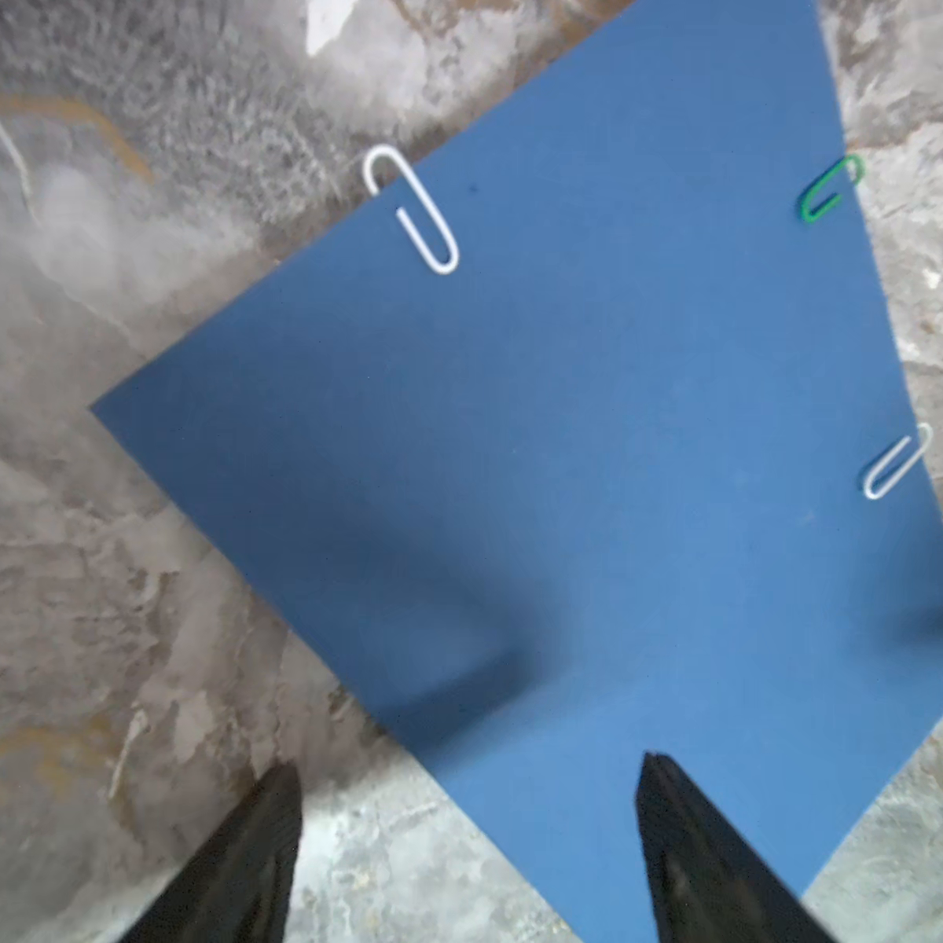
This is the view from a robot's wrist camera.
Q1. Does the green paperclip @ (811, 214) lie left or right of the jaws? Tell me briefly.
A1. In the photo, the green paperclip @ (811, 214) is found to the right of the gripper.

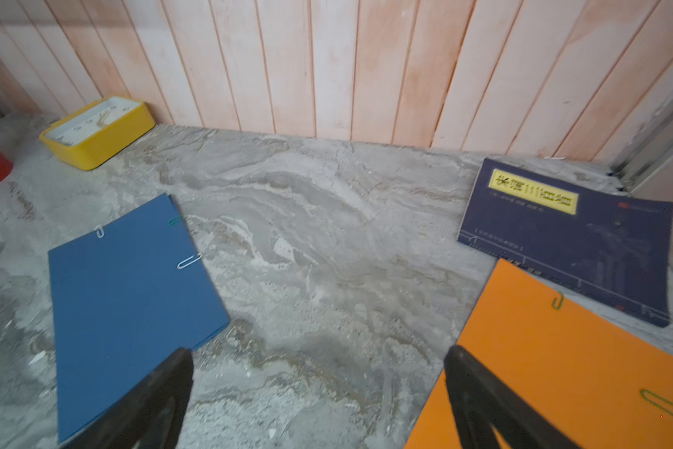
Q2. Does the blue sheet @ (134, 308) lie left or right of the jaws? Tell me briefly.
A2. In the photo, the blue sheet @ (134, 308) is found to the left of the gripper.

